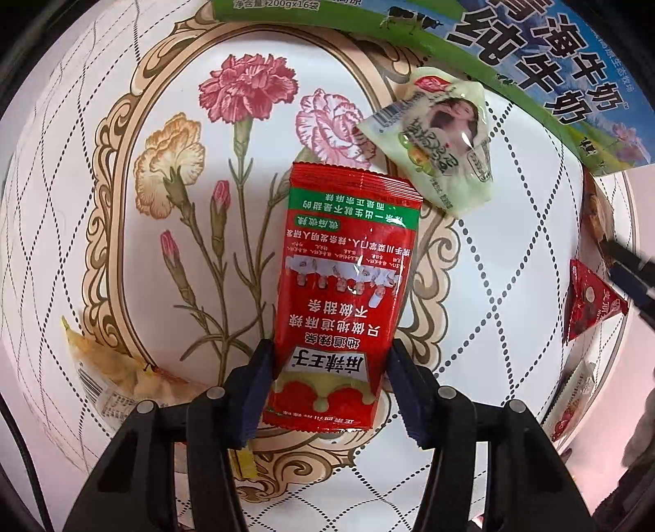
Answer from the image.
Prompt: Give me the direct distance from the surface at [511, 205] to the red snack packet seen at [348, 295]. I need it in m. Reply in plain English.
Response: The surface at [511, 205] and the red snack packet seen at [348, 295] are 0.101 m apart.

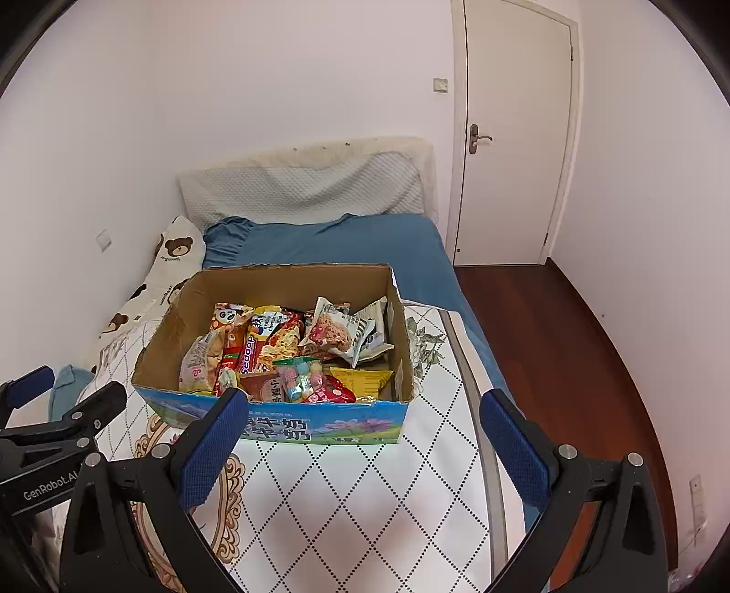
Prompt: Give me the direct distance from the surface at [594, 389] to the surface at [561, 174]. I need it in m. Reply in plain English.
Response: The surface at [594, 389] and the surface at [561, 174] are 1.367 m apart.

